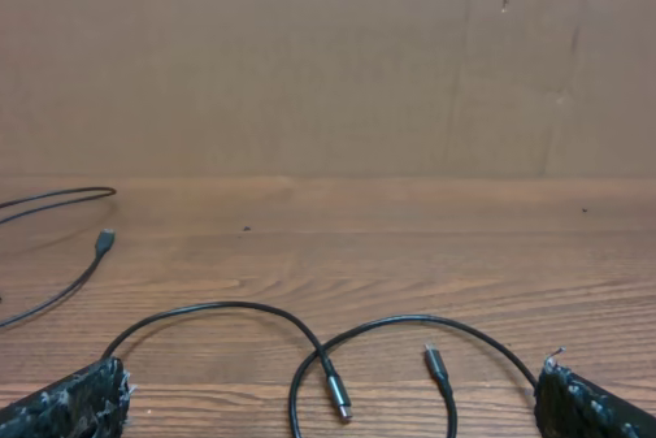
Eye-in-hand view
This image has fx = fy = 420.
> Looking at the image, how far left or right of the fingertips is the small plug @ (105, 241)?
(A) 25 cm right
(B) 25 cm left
(B)
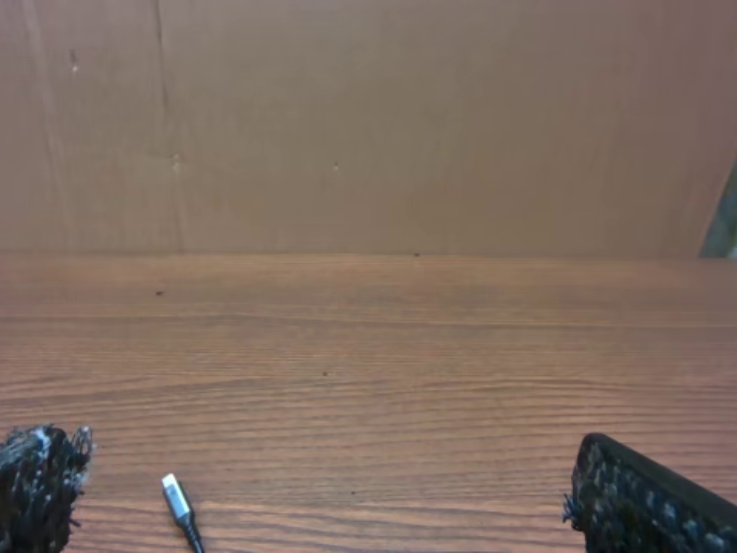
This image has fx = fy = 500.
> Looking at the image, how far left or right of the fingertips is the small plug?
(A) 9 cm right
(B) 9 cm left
(B)
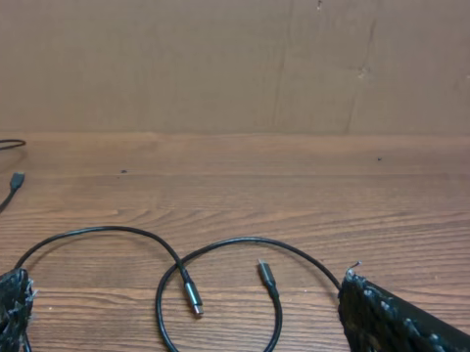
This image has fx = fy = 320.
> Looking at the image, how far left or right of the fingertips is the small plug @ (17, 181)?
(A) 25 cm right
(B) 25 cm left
(B)
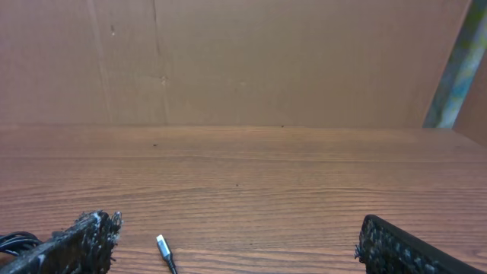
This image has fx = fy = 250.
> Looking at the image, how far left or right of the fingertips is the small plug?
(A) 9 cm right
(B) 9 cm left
(B)
